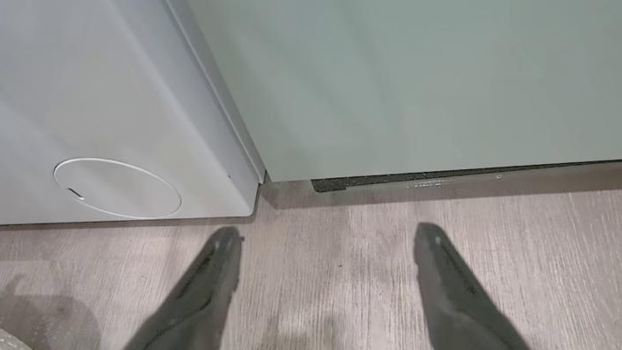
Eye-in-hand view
Is the surface at (11, 140) at less than 16 centimetres from the camera?
A. No
B. Yes
A
Is the surface at (312, 175) at less than 65 centimetres from the camera?
A. Yes
B. No
A
Is the surface at (488, 40) at less than 20 centimetres from the camera?
A. No
B. Yes
A
Is the surface at (47, 79) at less than 60 centimetres from the camera?
A. Yes
B. No
A
Is the surface at (390, 339) at less than 20 centimetres from the camera?
A. No
B. Yes
A
Is the surface at (436, 2) at less than 50 centimetres from the camera?
A. Yes
B. No
A
